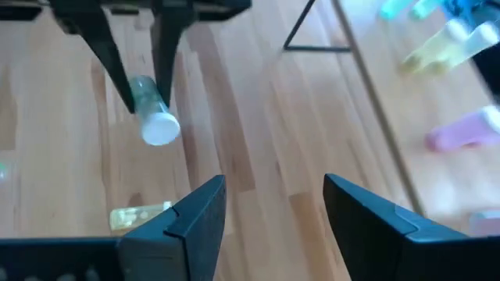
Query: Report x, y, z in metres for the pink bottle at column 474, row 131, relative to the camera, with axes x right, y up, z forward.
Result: (0.204, 0.009, 0.233)
